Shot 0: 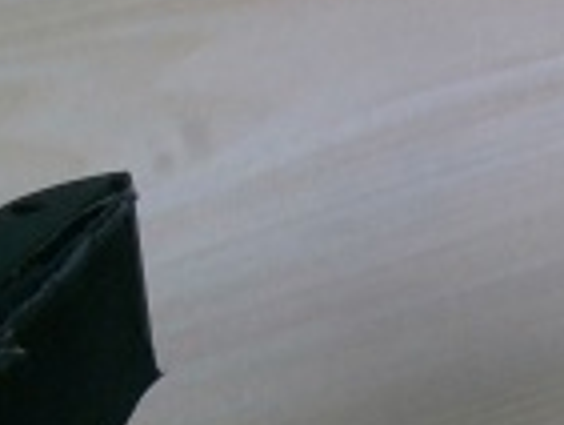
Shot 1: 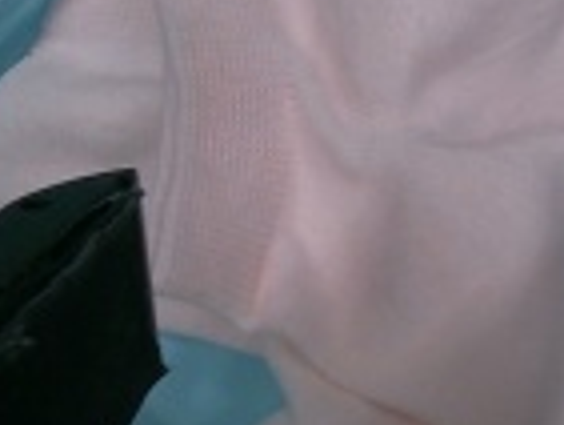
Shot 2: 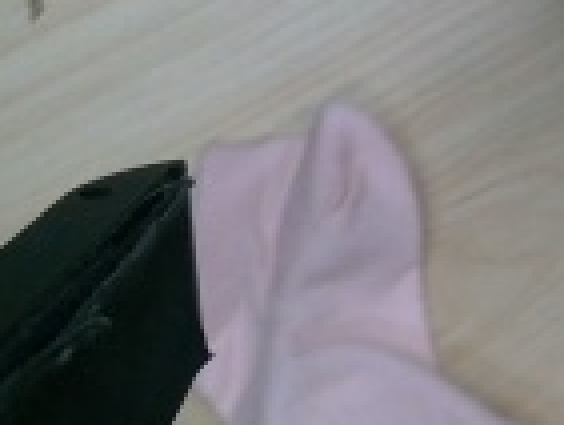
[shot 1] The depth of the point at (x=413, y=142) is 5.5in.
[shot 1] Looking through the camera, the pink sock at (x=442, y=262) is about 5.3in away.
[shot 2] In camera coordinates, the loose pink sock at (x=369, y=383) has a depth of 10.2in.
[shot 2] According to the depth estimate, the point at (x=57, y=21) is 11.2in from the camera.
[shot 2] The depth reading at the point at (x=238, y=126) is 10.7in.
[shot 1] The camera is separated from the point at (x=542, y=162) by 5.4in.
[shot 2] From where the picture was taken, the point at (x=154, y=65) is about 10.9in away.
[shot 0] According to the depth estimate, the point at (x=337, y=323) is 7.0in from the camera.
